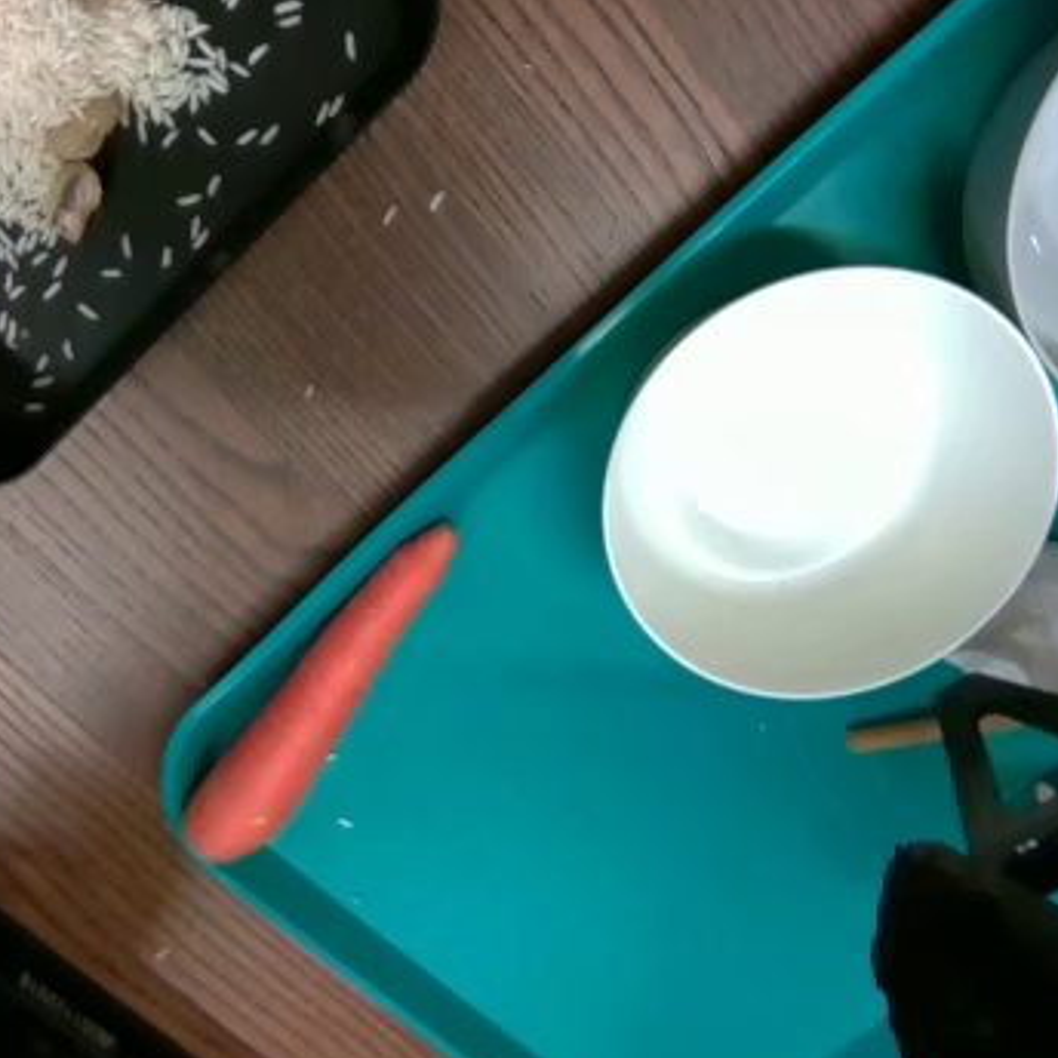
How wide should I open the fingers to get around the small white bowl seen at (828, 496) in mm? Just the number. 118
